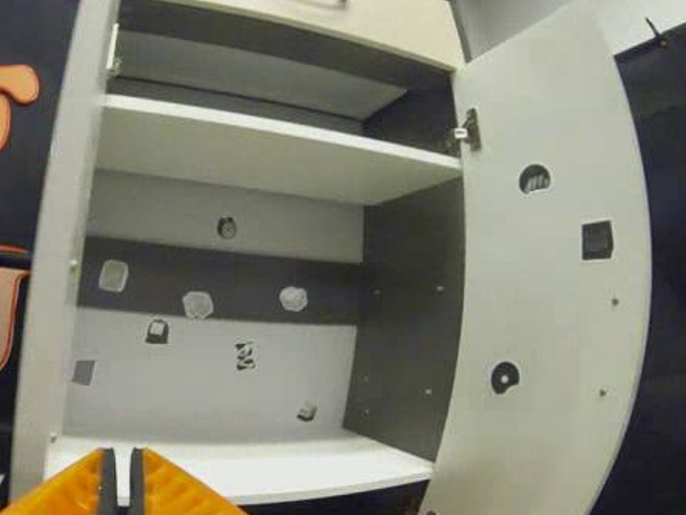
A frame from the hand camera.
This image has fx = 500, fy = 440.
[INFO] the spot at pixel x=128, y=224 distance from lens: 0.346 meters
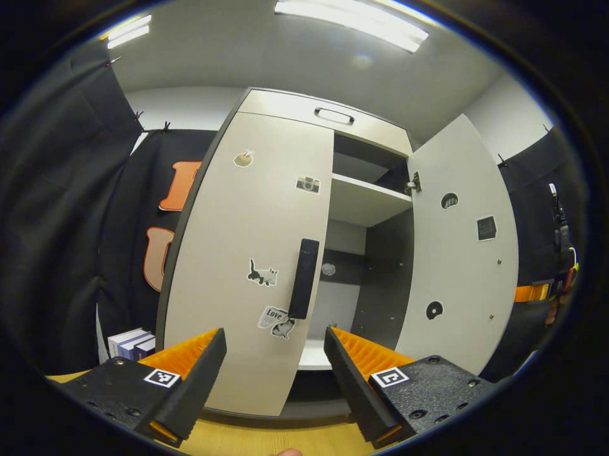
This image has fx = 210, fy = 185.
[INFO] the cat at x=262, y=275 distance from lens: 0.336 meters
